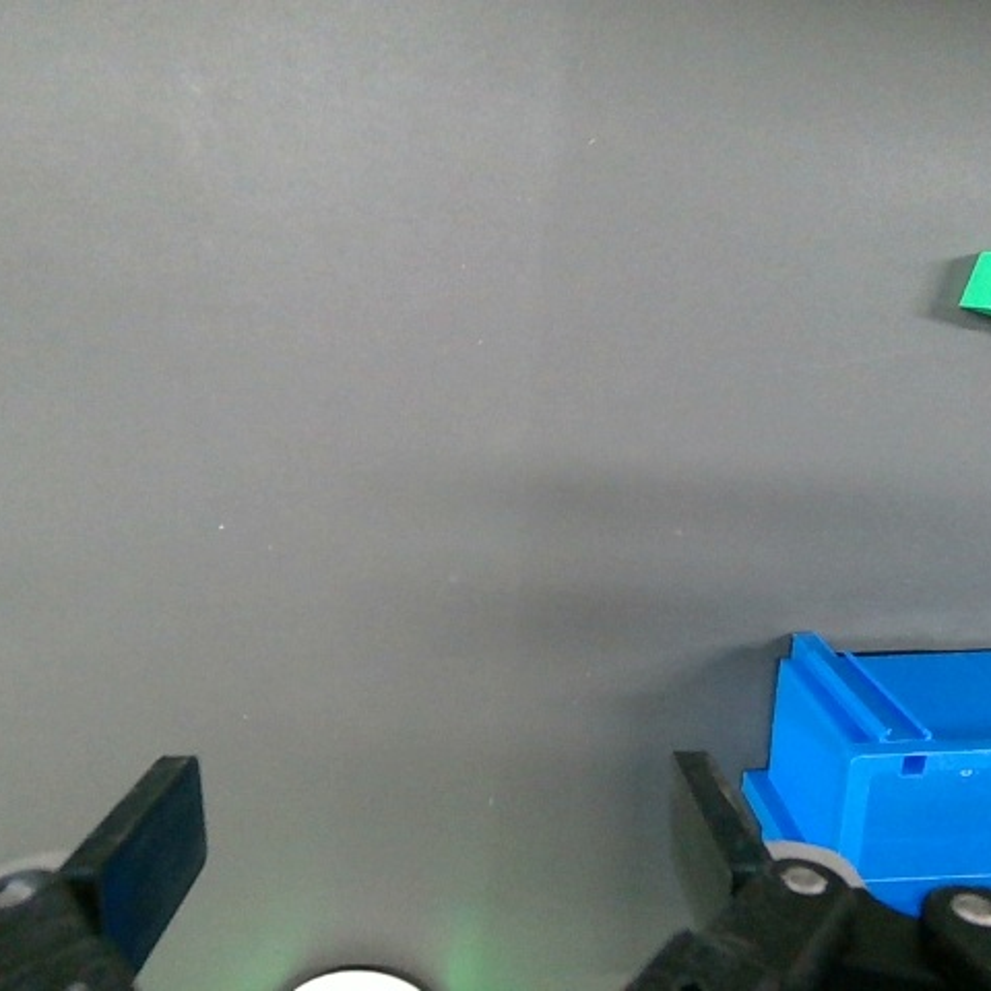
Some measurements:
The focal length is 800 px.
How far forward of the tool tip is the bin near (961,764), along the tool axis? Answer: 10.5 inches
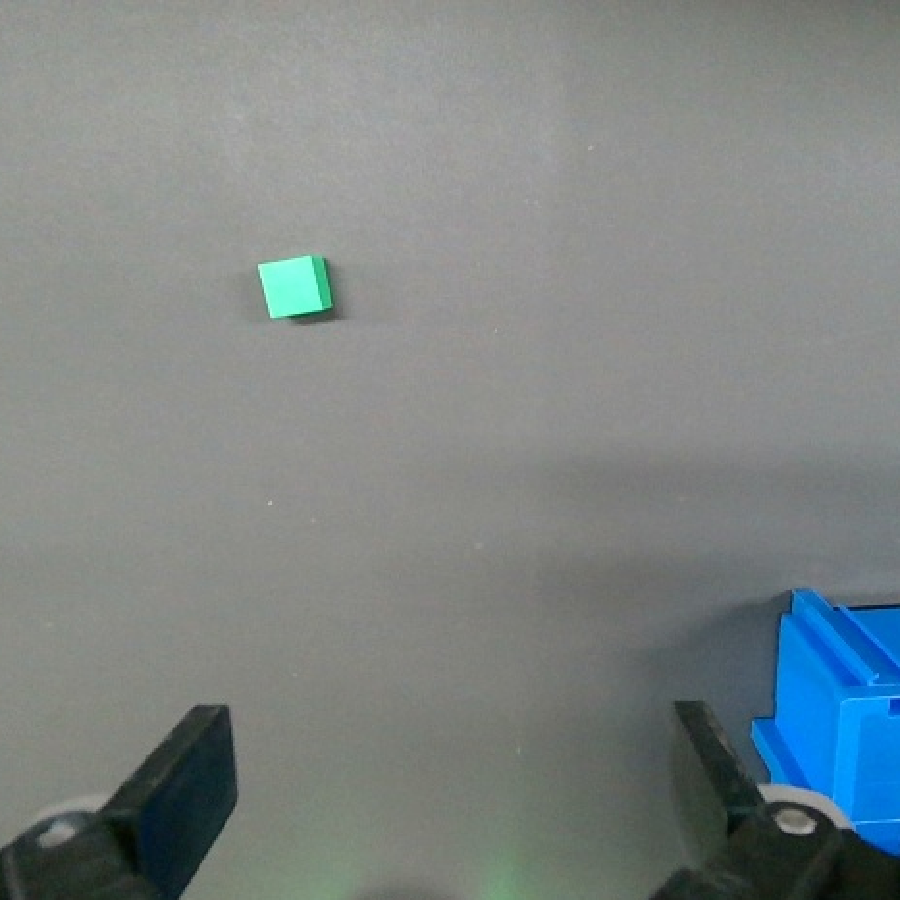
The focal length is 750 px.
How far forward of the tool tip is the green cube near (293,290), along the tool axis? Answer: 13.2 inches
